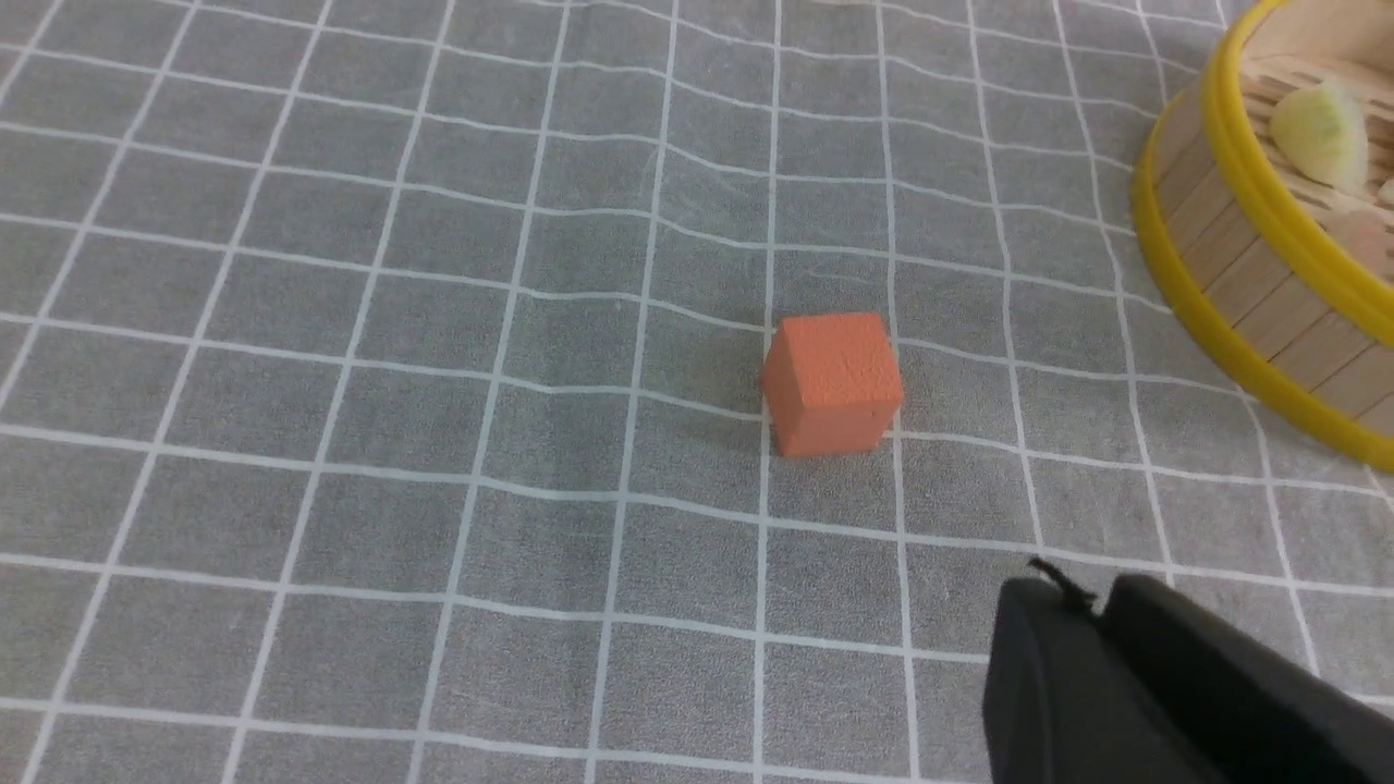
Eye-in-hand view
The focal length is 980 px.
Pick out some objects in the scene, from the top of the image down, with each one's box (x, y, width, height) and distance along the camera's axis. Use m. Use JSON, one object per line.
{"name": "yellow rimmed round basket", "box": [1133, 0, 261, 471], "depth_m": 0.373}
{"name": "orange cube", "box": [761, 313, 143, 144], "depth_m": 0.317}

